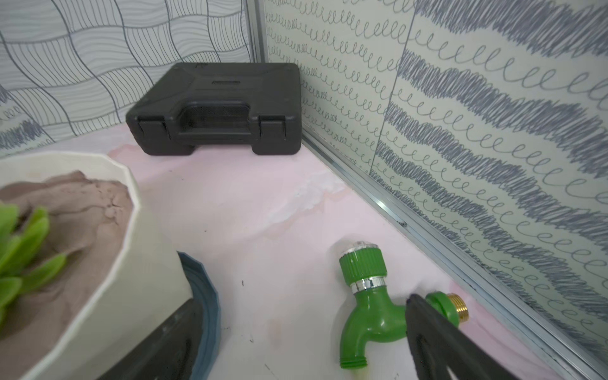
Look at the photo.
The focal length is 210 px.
the black case at pixel (210, 103) L/R of the gripper = left
sideways offset of the green nozzle at pixel (376, 319) from fingertips (centimetres; positive means left) = -5.7
end effector to the green nozzle at pixel (376, 319) axial (centimetres) = 4.1
the black case at pixel (210, 103) vert. offset from the gripper axis, wrist cam (centimetres; positive means up) = 5.1
